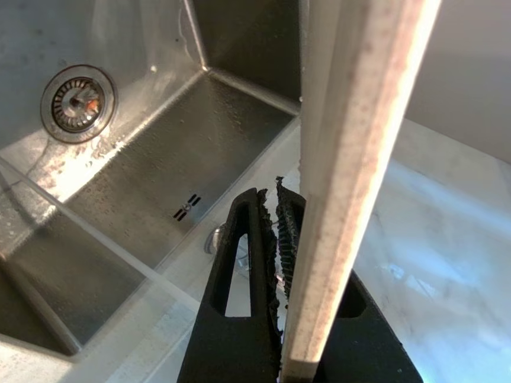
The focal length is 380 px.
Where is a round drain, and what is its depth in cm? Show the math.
Pixel: (79, 95)
Edges: (77, 66), (77, 142)
Span in pixels = 142 - 66 = 76 px
Actual span ≈ 11.2 cm
Depth = focal length · actual span / span in pixels = 380 · 11.2 / 76 = 56.0 cm
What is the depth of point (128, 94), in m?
0.60
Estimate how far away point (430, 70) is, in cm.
61.8
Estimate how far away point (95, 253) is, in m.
0.56
